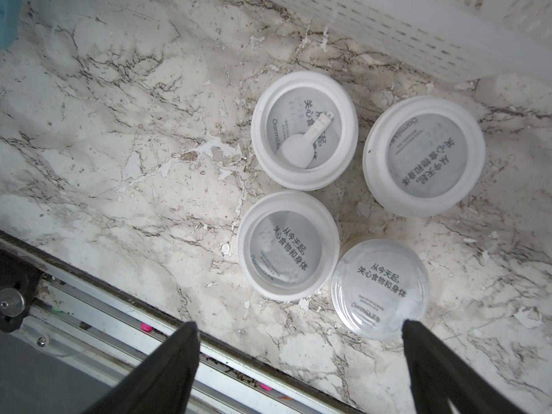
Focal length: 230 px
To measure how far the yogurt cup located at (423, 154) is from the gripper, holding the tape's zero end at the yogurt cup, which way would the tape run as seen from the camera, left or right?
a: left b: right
a
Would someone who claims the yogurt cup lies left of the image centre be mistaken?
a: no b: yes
b
